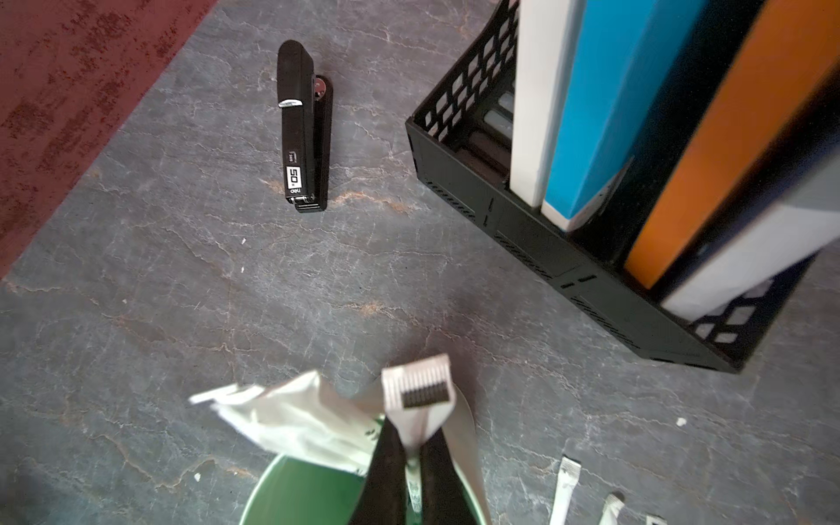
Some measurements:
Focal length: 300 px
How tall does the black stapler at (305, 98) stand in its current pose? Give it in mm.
60 millimetres
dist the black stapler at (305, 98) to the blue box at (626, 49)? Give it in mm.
271 millimetres
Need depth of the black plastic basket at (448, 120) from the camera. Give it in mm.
272 millimetres
